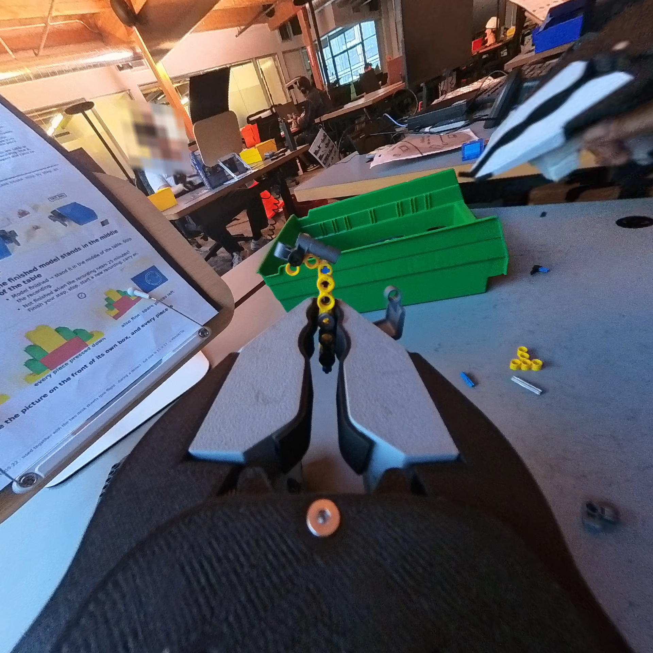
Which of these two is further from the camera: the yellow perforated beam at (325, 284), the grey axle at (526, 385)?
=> the grey axle
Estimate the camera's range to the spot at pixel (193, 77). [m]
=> ~1.387 m
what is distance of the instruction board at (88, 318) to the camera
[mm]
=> ~290 mm
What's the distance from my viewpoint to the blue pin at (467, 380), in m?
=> ~0.257 m
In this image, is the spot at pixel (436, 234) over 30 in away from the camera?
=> no
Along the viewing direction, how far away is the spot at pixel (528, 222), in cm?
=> ~43.6 cm
